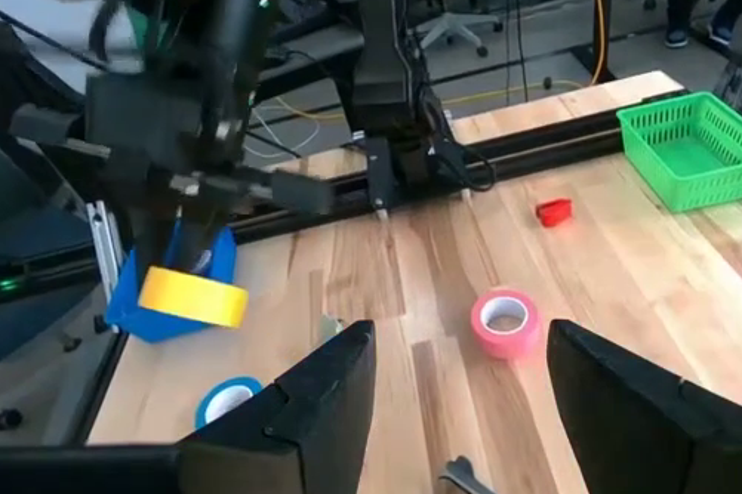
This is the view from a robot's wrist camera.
Query: Please identify whether the yellow tape roll at pixel (185, 295) or the pink tape roll at pixel (505, 302) is closer to the gripper's fingertips.
Result: yellow tape roll
Query: For the pink tape roll at pixel (505, 302), the stationary target, which direction must the blue tape roll at pixel (242, 382) be moved horizontally in the image?
Result: right
Query: does moving the yellow tape roll at pixel (185, 295) to the blue tape roll at pixel (242, 382) mean bringing it closer to the camera or farther from the camera?
Result: farther
Query: The blue tape roll at pixel (242, 382) doesn't move. Which direction in the frame, up or down, does the yellow tape roll at pixel (185, 295) have to travel to reach it?
Result: down
